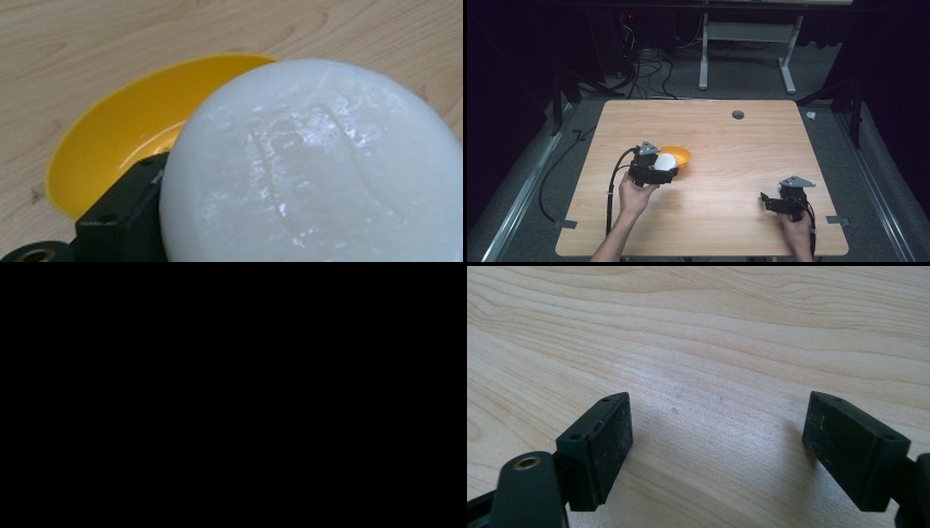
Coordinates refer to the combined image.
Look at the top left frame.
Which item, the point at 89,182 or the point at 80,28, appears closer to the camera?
the point at 89,182

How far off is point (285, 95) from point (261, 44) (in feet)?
0.693

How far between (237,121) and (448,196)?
0.043 metres

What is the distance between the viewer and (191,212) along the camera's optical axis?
0.071m

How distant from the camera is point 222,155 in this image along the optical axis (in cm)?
7.5

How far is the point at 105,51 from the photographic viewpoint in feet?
0.898

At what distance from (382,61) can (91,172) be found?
21.3cm

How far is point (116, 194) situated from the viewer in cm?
7.7

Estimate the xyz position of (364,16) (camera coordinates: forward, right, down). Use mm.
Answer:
(305, 108, -93)

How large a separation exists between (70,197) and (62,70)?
129 millimetres

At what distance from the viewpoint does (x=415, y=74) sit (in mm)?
271

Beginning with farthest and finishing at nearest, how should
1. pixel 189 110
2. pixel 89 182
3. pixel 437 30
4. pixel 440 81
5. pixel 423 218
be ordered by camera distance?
pixel 437 30
pixel 440 81
pixel 189 110
pixel 89 182
pixel 423 218

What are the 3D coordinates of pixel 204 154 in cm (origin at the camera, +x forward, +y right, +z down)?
(7.5, -0.5, 0.5)

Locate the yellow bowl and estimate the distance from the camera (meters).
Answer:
(137, 121), 0.192 meters

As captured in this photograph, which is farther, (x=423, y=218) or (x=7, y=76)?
(x=7, y=76)

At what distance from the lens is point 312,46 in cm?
28.3

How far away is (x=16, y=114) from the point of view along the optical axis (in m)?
0.243

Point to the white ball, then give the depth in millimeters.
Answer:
(322, 212), 67 millimeters

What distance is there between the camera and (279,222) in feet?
0.221
